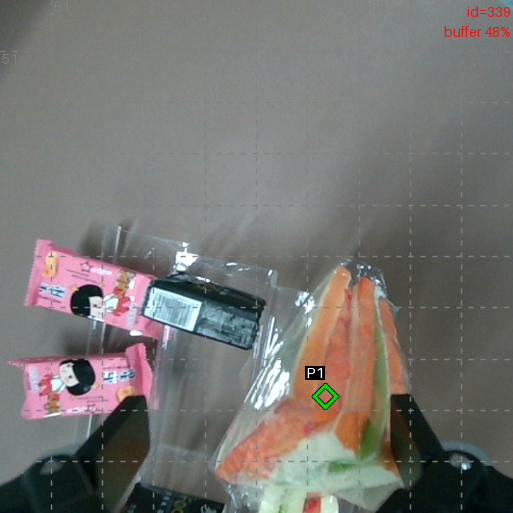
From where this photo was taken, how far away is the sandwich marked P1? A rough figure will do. 16 centimeters
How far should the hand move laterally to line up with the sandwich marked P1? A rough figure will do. 2 centimeters to the right
